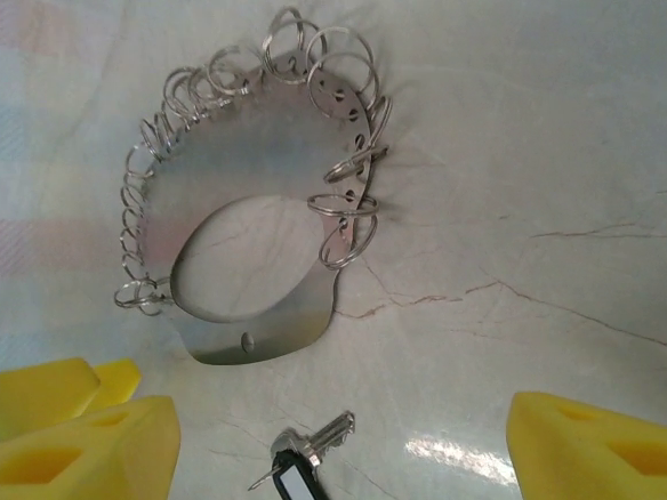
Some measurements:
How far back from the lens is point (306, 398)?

The estimated depth of point (306, 398) from the camera is 175 mm.

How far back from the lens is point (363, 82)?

The estimated depth of point (363, 82) from the camera is 147 mm.

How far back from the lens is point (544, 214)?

The estimated depth of point (544, 214) from the camera is 111 mm.

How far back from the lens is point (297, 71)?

The estimated depth of point (297, 71) from the camera is 169 mm.

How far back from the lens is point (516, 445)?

The estimated depth of point (516, 445) from the camera is 90 mm.

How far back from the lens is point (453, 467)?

The estimated depth of point (453, 467) from the camera is 132 mm.

